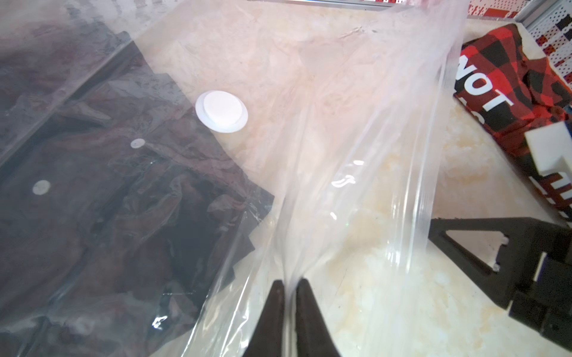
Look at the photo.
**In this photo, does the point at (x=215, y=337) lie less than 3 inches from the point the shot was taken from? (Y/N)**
N

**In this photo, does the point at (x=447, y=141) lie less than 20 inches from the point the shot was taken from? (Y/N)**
Y

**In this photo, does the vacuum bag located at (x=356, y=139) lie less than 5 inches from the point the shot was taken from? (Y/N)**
N

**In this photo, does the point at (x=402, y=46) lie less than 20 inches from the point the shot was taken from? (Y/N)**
Y

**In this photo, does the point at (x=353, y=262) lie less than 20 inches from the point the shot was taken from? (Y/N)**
Y

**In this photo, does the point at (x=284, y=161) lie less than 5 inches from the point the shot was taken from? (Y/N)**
N

